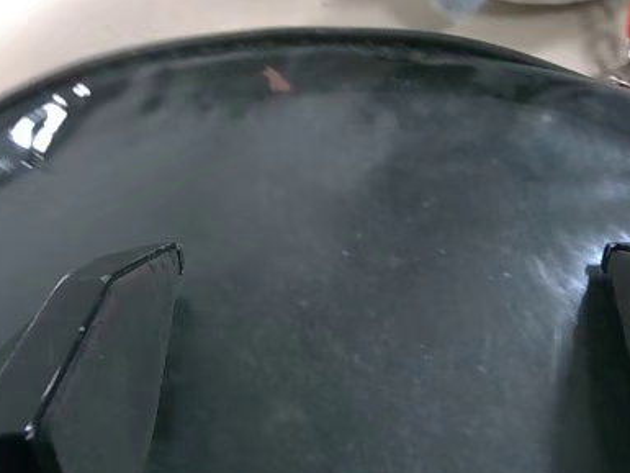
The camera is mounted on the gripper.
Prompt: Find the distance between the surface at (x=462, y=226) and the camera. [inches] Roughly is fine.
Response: 4 in

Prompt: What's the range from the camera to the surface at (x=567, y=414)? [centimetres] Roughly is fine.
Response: 9 cm

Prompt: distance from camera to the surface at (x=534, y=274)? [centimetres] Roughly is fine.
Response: 11 cm

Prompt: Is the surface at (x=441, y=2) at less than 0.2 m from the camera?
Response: yes

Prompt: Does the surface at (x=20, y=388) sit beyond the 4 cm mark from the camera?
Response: yes

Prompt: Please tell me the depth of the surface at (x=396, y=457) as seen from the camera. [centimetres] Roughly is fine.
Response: 9 cm

